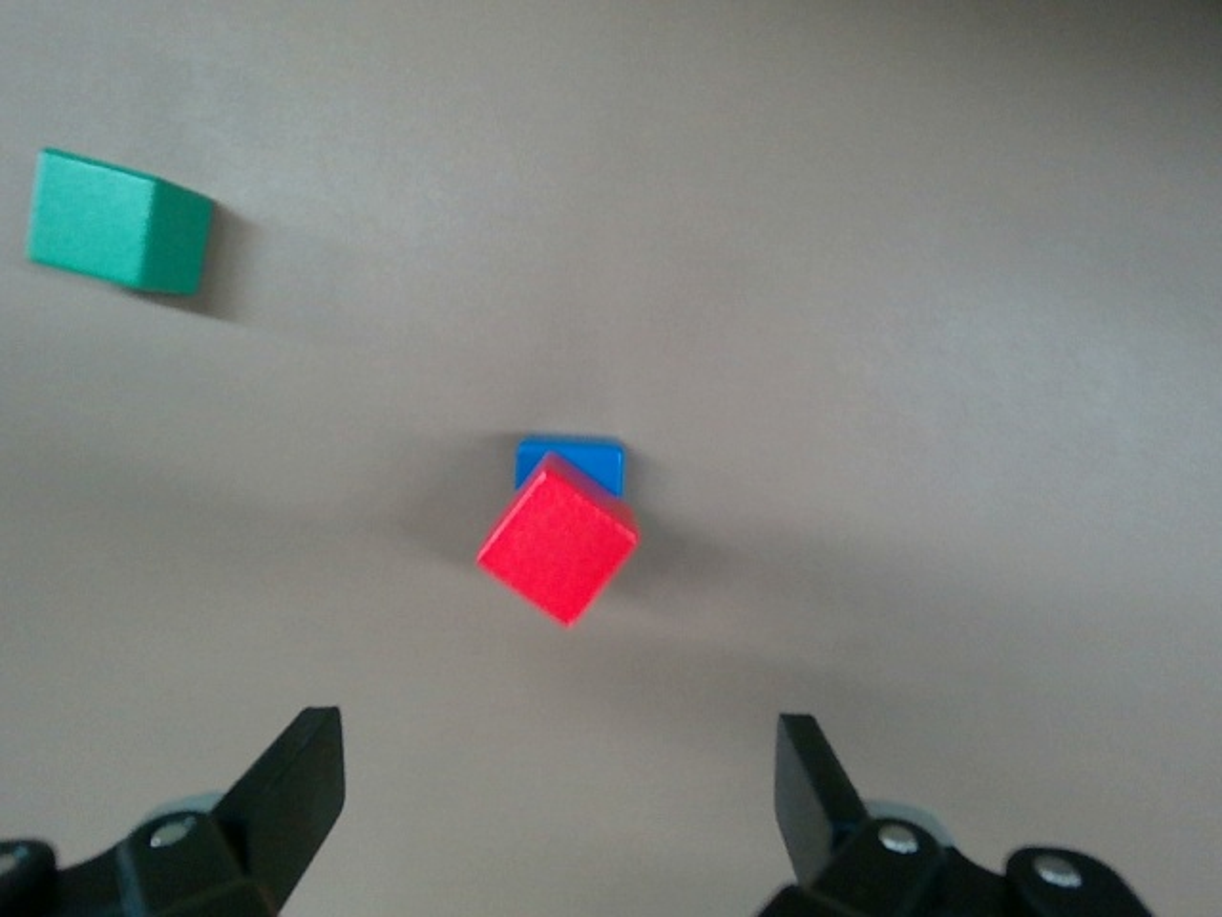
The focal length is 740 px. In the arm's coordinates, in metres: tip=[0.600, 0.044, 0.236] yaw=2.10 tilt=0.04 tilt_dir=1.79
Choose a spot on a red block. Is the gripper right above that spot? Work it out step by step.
Red block: at (562, 539)
Where the gripper would land: (574, 572)
Error right in the picture ≈ -0.005 m
Error up in the picture ≈ 0.013 m
Picture right, in the arm's axes = (cos(yaw), sin(yaw)) = (cos(2.10), sin(2.10)) = (-0.505, 0.863)
Picture up, in the arm's axes = (-sin(yaw), cos(yaw)) = (-0.863, -0.505)
Move = error right × picture right + error up × picture up = -0.005 × (-0.505, 0.863) + 0.013 × (-0.863, -0.505) = (-0.009, -0.011) m
New position = tip + move = (0.600, 0.044) + (-0.009, -0.011) = (0.591, 0.033) m
Distance to move = √((-0.009)² + (-0.011)²) = 0.014 m
Lined up (within 0.02 m)? 0.014 < 0.02, so yes
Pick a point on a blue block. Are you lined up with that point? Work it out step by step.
Blue block: at (596, 457)
Where the gripper would land: (574, 572)
Error right in the picture ≈ 0.011 m
Error up in the picture ≈ 0.038 m
Picture right, in the arm's axes = (cos(yaw), sin(yaw)) = (cos(2.10), sin(2.10)) = (-0.505, 0.863)
Picture up, in the arm's axes = (-sin(yaw), cos(yaw)) = (-0.863, -0.505)
Move = error right × picture right + error up × picture up = 0.011 × (-0.505, 0.863) + 0.038 × (-0.863, -0.505) = (-0.038, -0.010) m
New position = tip + move = (0.600, 0.044) + (-0.038, -0.010) = (0.562, 0.034) m
Distance to move = √((-0.038)² + (-0.010)²) = 0.039 m
Lined up (within 0.02 m)? 0.039 ≥ 0.02, so no
